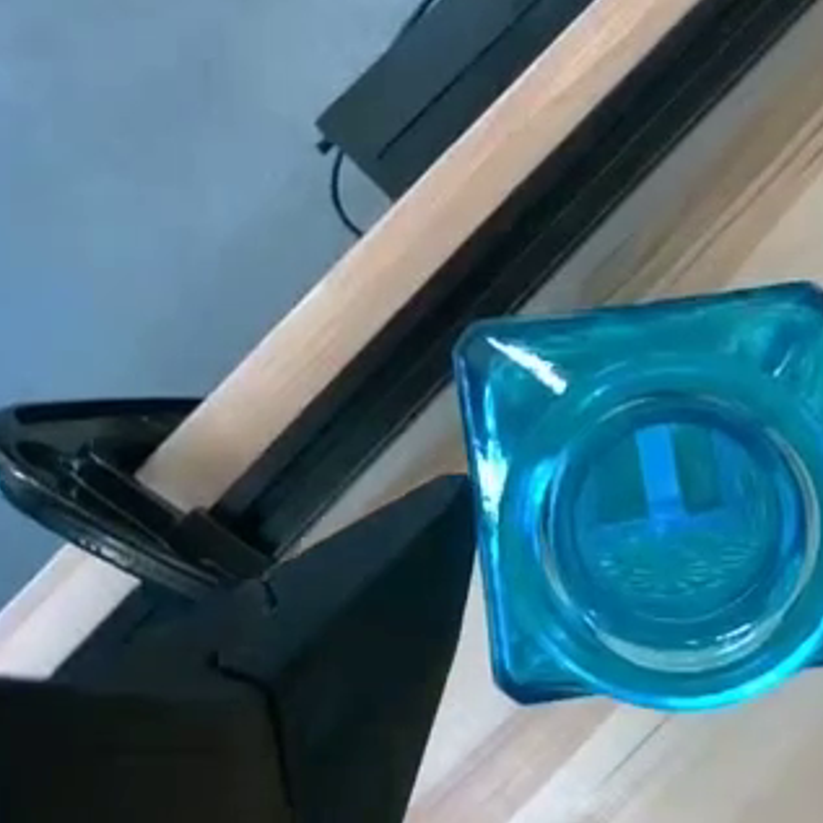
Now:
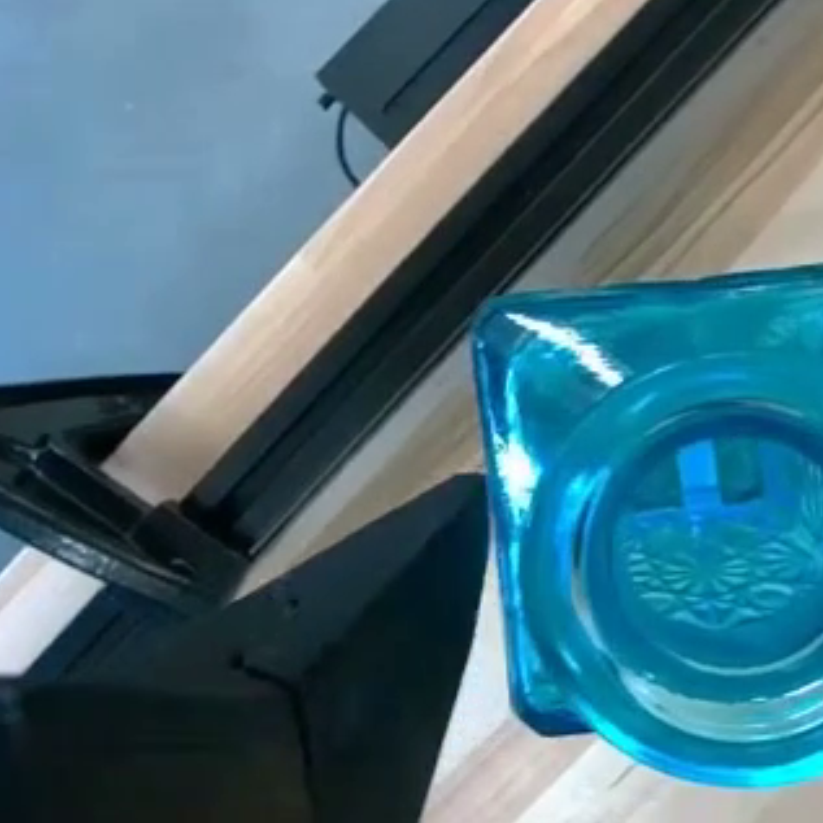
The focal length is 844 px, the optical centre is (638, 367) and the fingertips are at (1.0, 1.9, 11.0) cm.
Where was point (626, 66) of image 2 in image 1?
[619, 119]
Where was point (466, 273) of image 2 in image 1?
[474, 302]
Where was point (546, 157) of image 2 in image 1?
[547, 199]
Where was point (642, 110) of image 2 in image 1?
[633, 158]
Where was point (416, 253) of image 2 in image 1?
[431, 282]
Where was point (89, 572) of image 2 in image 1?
[128, 570]
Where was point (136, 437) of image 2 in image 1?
[165, 450]
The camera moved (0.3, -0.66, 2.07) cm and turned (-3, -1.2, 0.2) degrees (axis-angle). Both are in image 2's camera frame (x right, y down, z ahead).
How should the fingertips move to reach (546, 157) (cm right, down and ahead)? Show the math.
Same point in image 1: (547, 199)
Lens distortion: small, but the point shifts too little to triangulate reliably
Depth by eye ≈ 19.5 cm
Right of the camera = (x - centre x) * depth / focal length = (546 - 638) * 19.5 / 844 = -2.1 cm
Down from the camera = (y - centre y) * depth / focal length = (157 - 367) * 19.5 / 844 = -4.9 cm
From the fingertips = (right, down, depth) - fingertips = (-2.1, -4.9, 19.5) - (1.0, 1.9, 11.0) = (-3.1, -6.8, 8.5) cm
Would the fingertips close on that exact spot? no
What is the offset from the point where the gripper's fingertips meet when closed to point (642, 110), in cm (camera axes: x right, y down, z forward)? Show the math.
Same point in image 1: (633, 158)
Lens distortion: small, but the point shifts too little to triangulate reliably
Depth by eye ≈ 19.7 cm
Right of the camera = (x - centre x) * depth / focal length = (642 - 638) * 19.7 / 844 = 0.1 cm
Down from the camera = (y - centre y) * depth / focal length = (110 - 367) * 19.7 / 844 = -6.0 cm
From the fingertips = (right, down, depth) - fingertips = (0.1, -6.0, 19.7) - (1.0, 1.9, 11.0) = (-0.9, -7.9, 8.7) cm
Would the fingertips close on that exact spot? no
